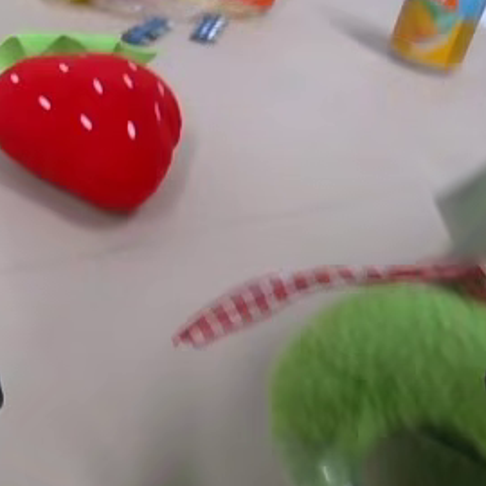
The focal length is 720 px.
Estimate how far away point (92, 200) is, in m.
0.313
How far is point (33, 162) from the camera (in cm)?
31.1
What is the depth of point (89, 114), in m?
0.299
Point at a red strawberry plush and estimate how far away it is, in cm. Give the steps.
Position in the image: (90, 121)
Edge pixels: (1, 75), (170, 162)
Size in the image = √((170 − 1)² + (162 − 75)²) = 190 px
Actual size ≈ 8.2 cm
Distance from the camera = focal length × actual size / size in the image = 720 × 8.2 / 190 = 31.1 cm
